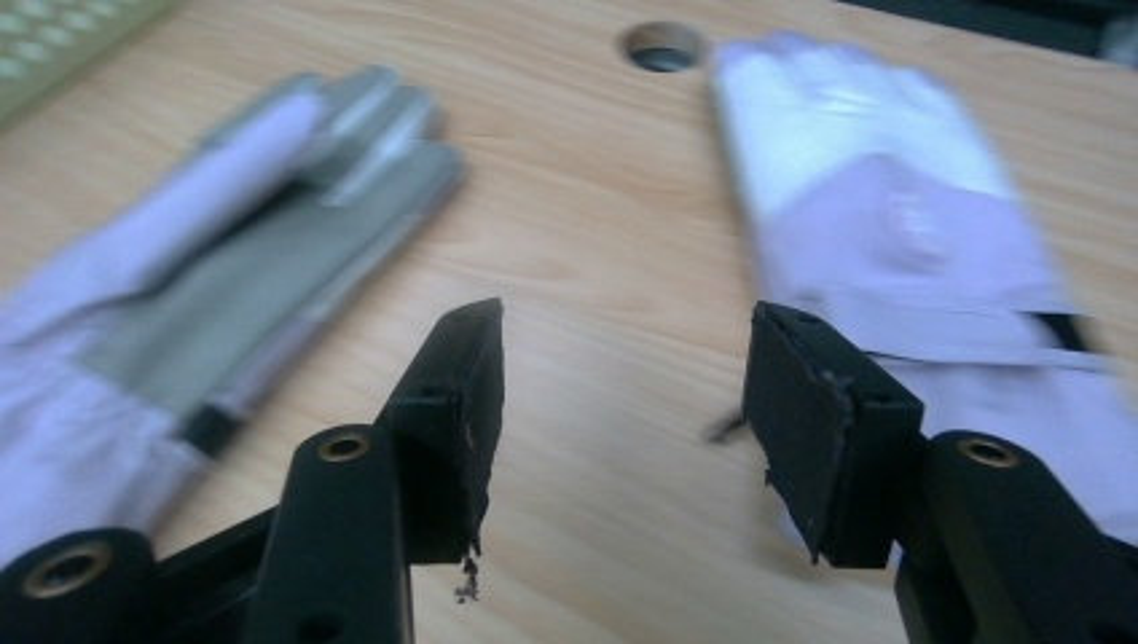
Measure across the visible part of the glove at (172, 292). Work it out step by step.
Actual span: about 8.2 cm
Endpoints: (101, 229), (272, 381)
Span in the image = sqrt((272 - 101)^2 + (381 - 229)^2) = 229 px
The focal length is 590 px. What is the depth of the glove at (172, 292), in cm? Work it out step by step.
Distance = focal length * actual span / span in the image = 590 * 8.2 / 229 = 21.1 cm
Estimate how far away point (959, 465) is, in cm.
6.3
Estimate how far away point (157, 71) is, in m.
0.327
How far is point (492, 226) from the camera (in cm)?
26.0
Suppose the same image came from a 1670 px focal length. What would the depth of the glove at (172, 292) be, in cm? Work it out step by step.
Distance = focal length * actual span / span in the image = 1670 * 8.2 / 229 = 59.8 cm
